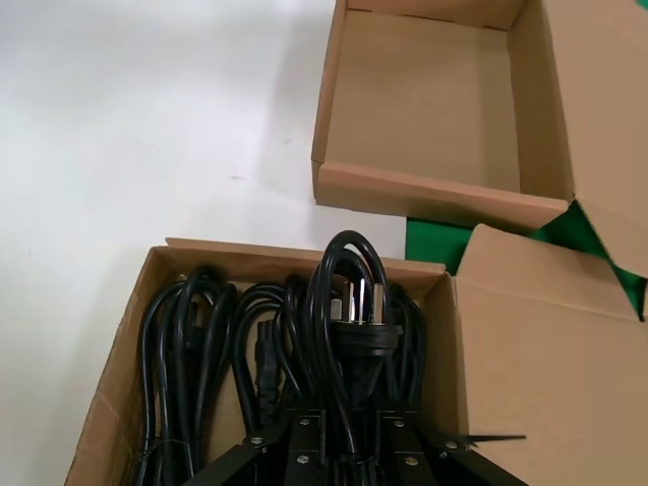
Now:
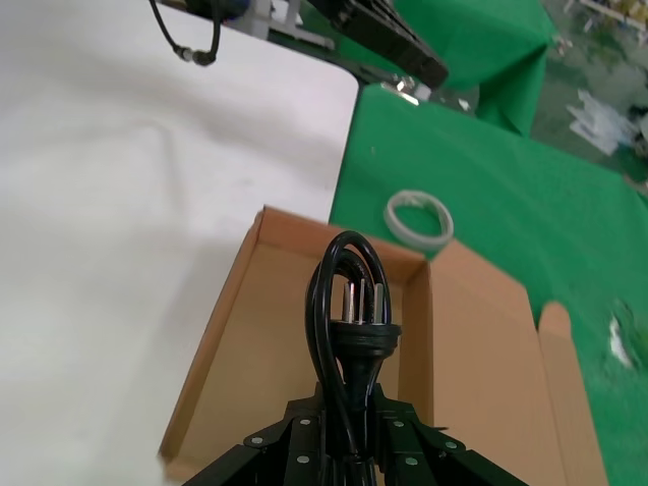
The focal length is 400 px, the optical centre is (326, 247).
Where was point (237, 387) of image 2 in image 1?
[359, 133]
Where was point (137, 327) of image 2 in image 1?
[255, 95]
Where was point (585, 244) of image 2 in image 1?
out of view
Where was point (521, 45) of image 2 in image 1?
out of view
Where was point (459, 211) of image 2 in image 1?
out of view
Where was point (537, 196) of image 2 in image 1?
out of view
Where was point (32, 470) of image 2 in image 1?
[206, 204]
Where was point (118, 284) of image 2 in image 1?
[227, 64]
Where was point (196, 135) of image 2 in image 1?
out of view
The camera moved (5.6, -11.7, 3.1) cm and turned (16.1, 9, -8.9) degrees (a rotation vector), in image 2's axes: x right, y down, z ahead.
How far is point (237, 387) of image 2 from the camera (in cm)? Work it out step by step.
In image 1: (359, 133)
Lens distortion: small
Corrected for the turn = (359, 133) rotated by (-16.1, -9, 8.9) degrees = (304, 250)
Disparity in y = 250 − 387 = -137 px
Pixels from centre = 250 − 247 = 3 px
Depth = (focal length × move down − pixels from centre × move ahead) ÷ disparity = (400 × (-11.7) − 3 × 3.1) ÷ (-137) = (-4680 − 9.3) ÷ (-137) = -4689.3 ÷ (-137) = 34.2 cm
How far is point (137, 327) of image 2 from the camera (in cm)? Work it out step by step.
In image 1: (255, 95)
Lens distortion: small
Corrected for the turn = (255, 95) rotated by (-16.1, -9, 8.9) degrees = (210, 197)
Disparity in y = 197 − 327 = -130 px
Pixels from centre = 197 − 247 = -50 px
Depth = (focal length × move down − pixels from centre × move ahead) ÷ disparity = (400 × (-11.7) − (-50) × 3.1) ÷ (-130) = (-4680 − (-155)) ÷ (-130) = -4525 ÷ (-130) = 34.8 cm
